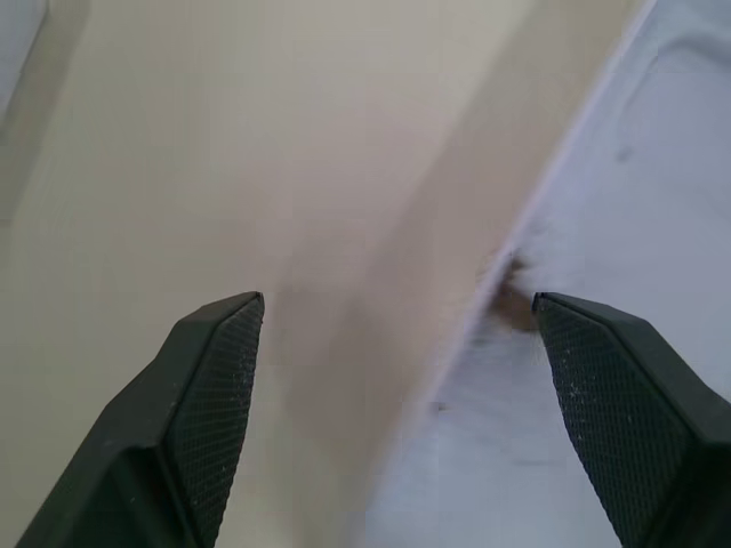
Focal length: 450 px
Distance from camera to the spot at pixel column 451, row 143: does it exceed 6 centimetres? (yes/no)
Answer:
yes
Give the depth of the spot at pixel column 438, row 180 relative to the camera. Give it in cm.
Answer:
approximately 12.3 centimetres
Can you tell me which is farther away, the spot at pixel column 426, row 231 or the spot at pixel column 434, row 476?
Answer:
the spot at pixel column 426, row 231
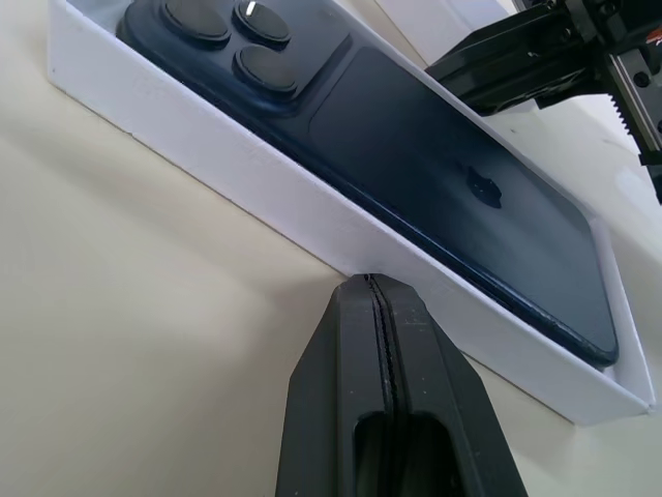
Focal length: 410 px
Distance from camera to the spot at pixel column 487, row 357: does it exceed 20 centimetres? (yes/no)
Answer:
no
Give the depth of the spot at pixel column 647, row 67 relative to the camera. Give it in cm.
Answer:
approximately 14.5 centimetres
Can you tell me which is farther away, the spot at pixel column 400, row 229 or the spot at pixel column 89, row 389?
Answer:
the spot at pixel column 400, row 229
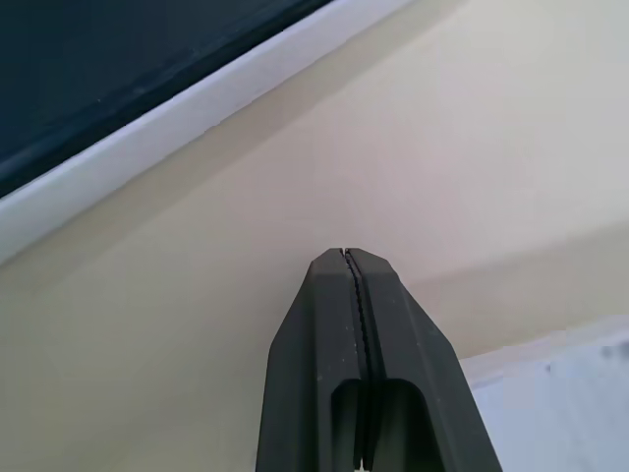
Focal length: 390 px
Distance from camera to the spot at pixel column 389, row 88: does it exceed 20 centimetres? (yes/no)
Answer:
no
Give the depth of the spot at pixel column 395, row 337 relative to the camera. Give it in cm.
Answer:
approximately 6.4 centimetres
Can you tell me which is farther away, the spot at pixel column 372, row 111 or the spot at pixel column 73, row 248?
Answer:
the spot at pixel column 372, row 111
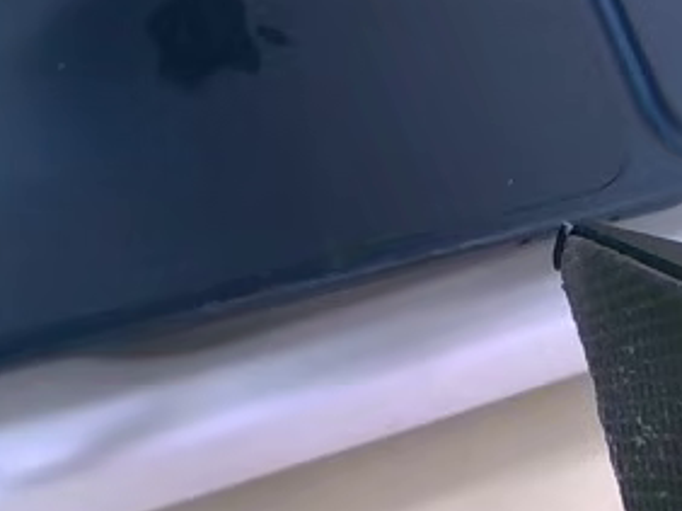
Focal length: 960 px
Distance from camera to the spot at pixel column 37, row 144: does it exceed 30 centimetres? (yes/no)
Answer:
no
Give the depth of the spot at pixel column 489, row 219 relative to the camera. Give it in cm.
Answer:
approximately 13.8 centimetres
